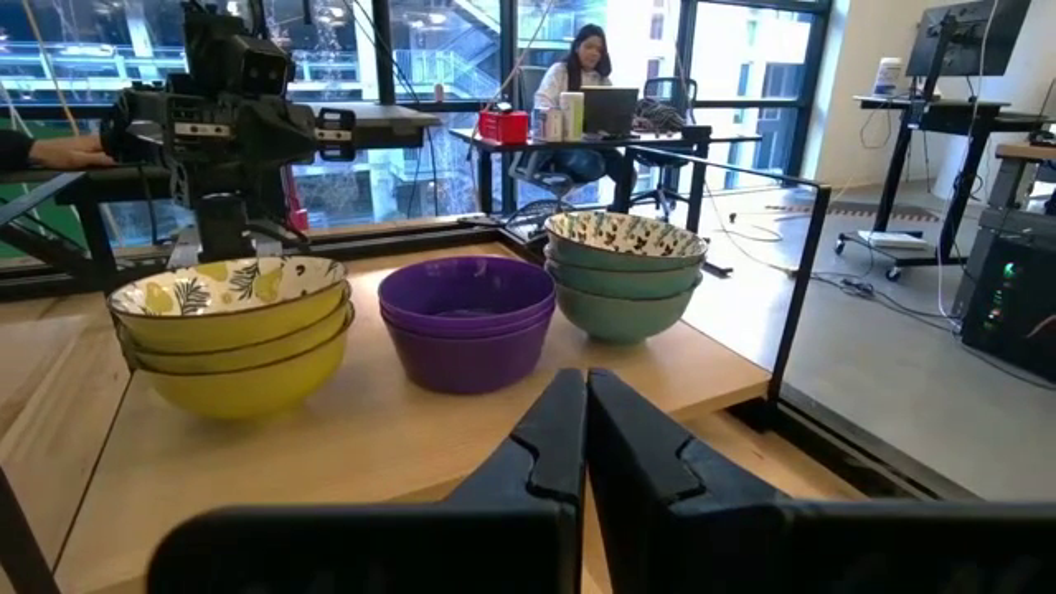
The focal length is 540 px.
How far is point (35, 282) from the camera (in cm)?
59.0
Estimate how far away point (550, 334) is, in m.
0.42
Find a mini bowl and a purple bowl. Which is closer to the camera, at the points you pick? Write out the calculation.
Mini bowl: at (251, 393), depth: about 27.3 cm
Purple bowl: at (452, 365), depth: about 32.1 cm
Compare the depths: 27.3 < 32.1
Closer: mini bowl
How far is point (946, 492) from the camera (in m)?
0.28
